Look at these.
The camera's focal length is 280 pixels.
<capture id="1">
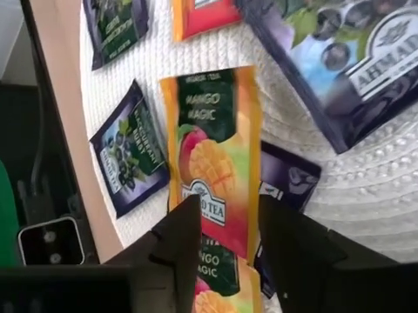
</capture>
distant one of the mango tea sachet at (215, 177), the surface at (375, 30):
The mango tea sachet at (215, 177)
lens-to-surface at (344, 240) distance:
2.7 in
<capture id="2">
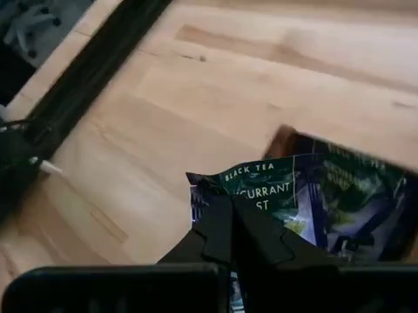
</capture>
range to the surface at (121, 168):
11.4 in
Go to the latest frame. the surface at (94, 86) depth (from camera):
14.0 in
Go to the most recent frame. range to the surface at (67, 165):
12.8 in
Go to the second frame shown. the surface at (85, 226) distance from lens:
10.9 in
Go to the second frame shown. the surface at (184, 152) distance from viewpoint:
10.5 in
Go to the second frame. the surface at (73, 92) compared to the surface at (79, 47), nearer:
The surface at (73, 92)
